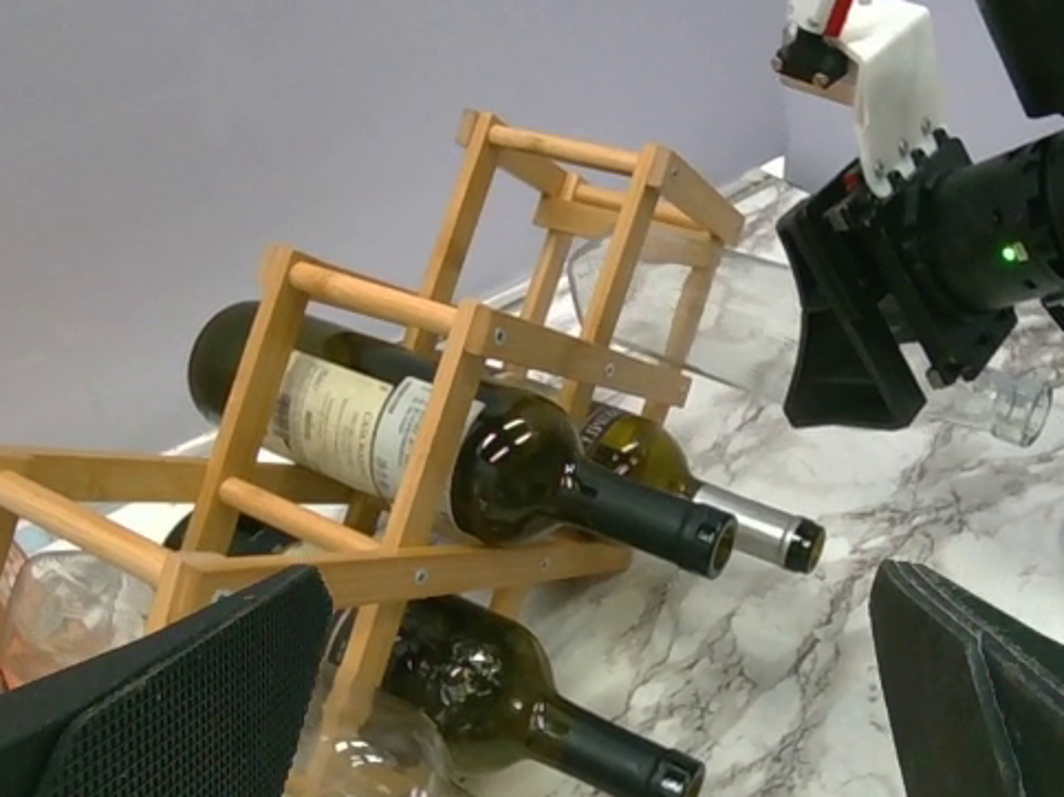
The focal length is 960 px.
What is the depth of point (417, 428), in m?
0.421
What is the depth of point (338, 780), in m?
0.326
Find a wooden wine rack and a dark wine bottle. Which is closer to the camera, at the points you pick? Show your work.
Wooden wine rack: pixel (267, 494), depth ~ 42.2 cm
Dark wine bottle: pixel (631, 445), depth ~ 51.7 cm
Comparison: 42.2 < 51.7
Closer to the camera: wooden wine rack
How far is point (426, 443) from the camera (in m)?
0.382
